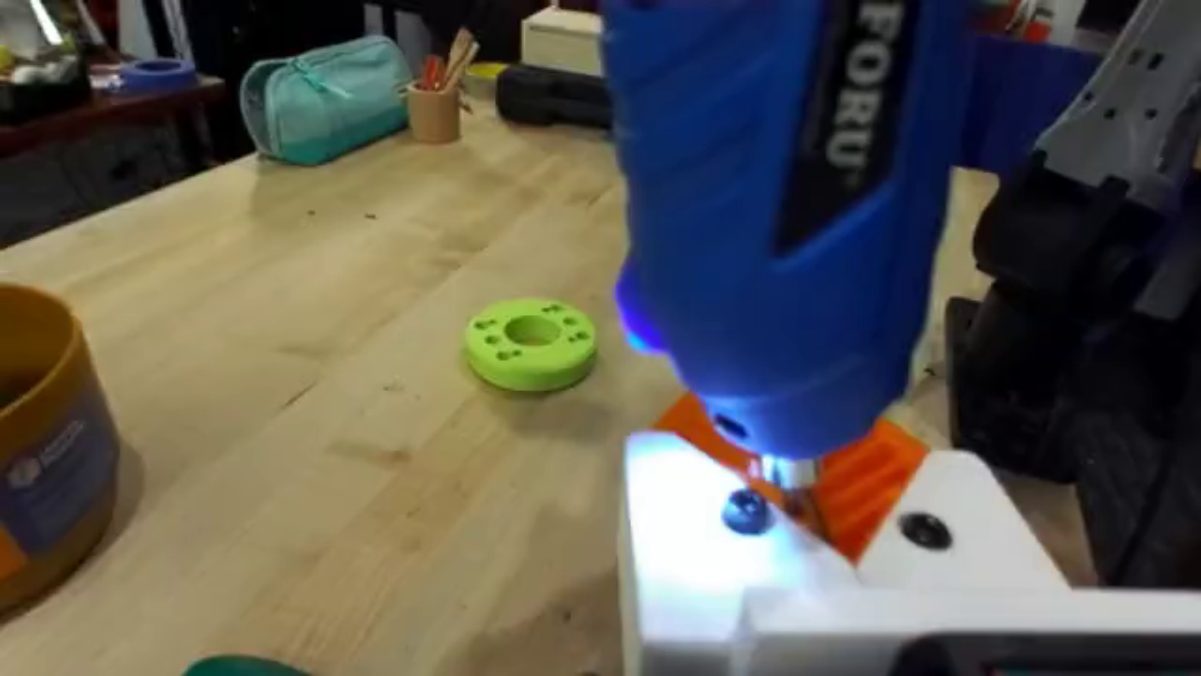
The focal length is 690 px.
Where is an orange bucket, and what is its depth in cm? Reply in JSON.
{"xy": [38, 472], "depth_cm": 27.4}
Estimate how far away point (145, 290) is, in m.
0.499
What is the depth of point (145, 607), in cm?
29.8
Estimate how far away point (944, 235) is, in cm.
66.8
